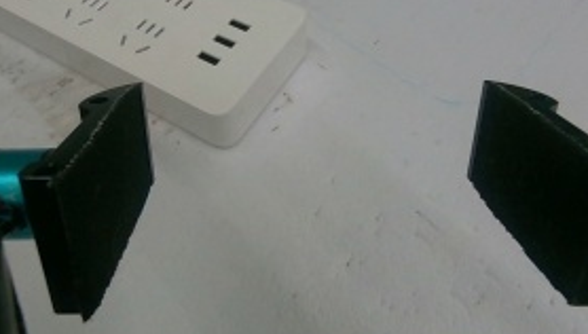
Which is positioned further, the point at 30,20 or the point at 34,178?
the point at 30,20

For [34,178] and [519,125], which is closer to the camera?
[34,178]

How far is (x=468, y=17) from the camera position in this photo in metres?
0.290

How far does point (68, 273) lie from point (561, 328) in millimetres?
197

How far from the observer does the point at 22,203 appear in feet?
0.254

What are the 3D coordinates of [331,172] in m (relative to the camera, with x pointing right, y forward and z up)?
(0.018, 0.232, -0.002)

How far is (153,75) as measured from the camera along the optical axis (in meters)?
0.225

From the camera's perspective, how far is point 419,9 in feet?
0.962

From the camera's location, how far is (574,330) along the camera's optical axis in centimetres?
19.8

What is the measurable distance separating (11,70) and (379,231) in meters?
0.231

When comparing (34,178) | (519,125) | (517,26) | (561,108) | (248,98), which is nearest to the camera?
(34,178)

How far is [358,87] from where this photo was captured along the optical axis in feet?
0.853

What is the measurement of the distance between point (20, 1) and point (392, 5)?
0.741ft

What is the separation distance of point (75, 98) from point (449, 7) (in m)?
0.237

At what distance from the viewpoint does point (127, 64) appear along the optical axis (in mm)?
229

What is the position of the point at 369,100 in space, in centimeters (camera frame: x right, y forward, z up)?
(4.1, 25.6, 3.7)

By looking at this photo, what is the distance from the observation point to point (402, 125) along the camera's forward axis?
247 millimetres

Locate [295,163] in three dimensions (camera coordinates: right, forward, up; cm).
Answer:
(0.0, 23.5, 0.2)

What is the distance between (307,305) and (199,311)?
0.151 feet

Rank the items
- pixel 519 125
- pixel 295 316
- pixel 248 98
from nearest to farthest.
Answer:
pixel 519 125
pixel 295 316
pixel 248 98

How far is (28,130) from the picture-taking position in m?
0.243

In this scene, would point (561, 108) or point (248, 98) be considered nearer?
point (248, 98)

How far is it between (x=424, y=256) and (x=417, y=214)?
0.067 feet
